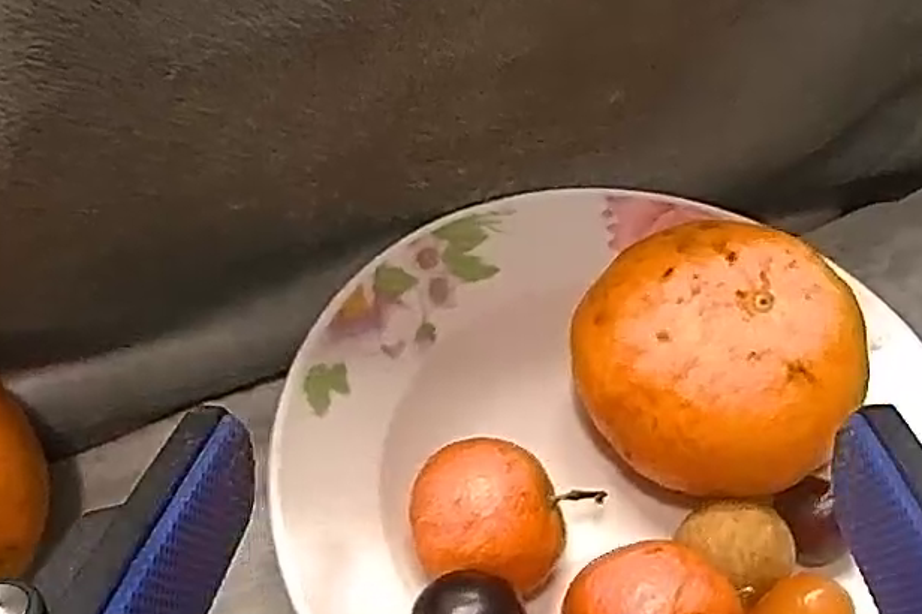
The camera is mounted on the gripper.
Operator: The plate near 440,343 is where the orange near 714,343 has to end up. Which way does it move, left or right?
1) right 2) left
Robot: 2)
Operator: In terms of width, is the orange near 714,343 larger than 4 in?
1) No 2) Yes
Robot: 1)
